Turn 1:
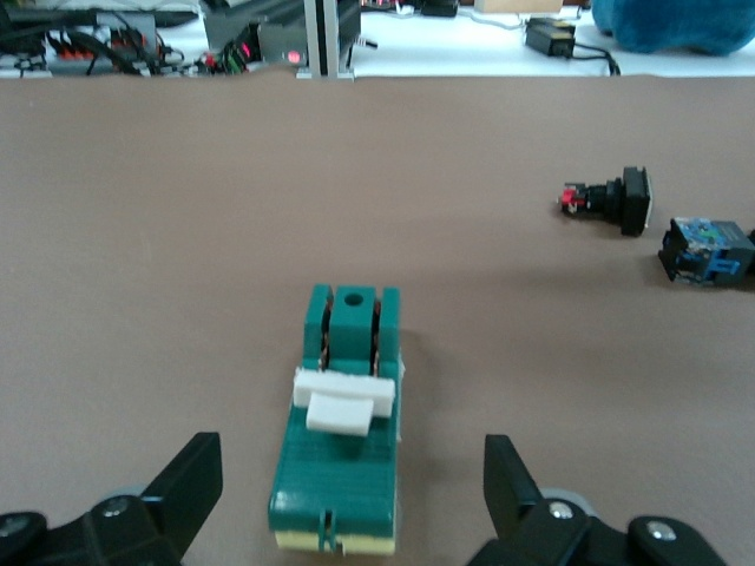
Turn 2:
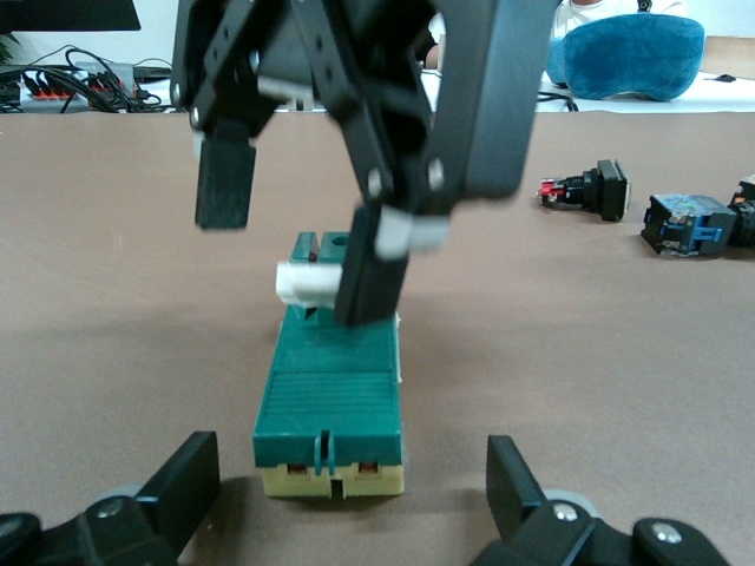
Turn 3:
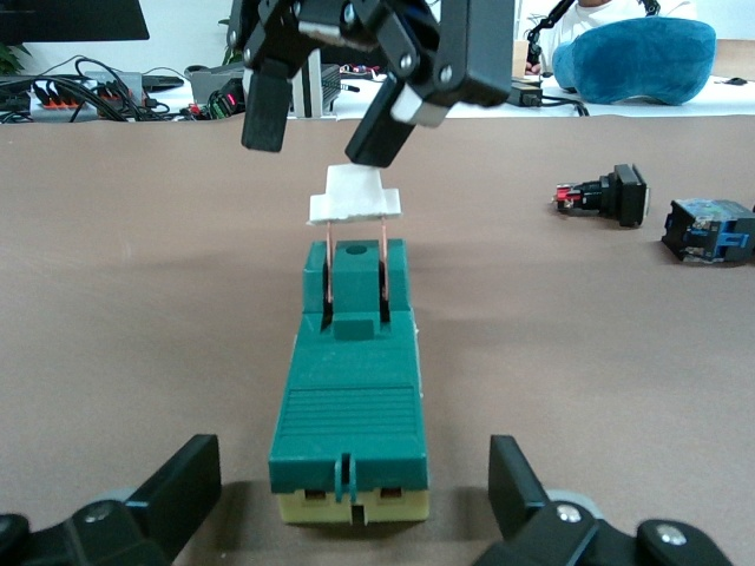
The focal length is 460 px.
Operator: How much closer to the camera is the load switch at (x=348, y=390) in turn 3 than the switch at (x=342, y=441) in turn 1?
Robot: 3.0 centimetres
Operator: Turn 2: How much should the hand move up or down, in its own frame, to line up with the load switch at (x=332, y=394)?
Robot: 3.2 centimetres up
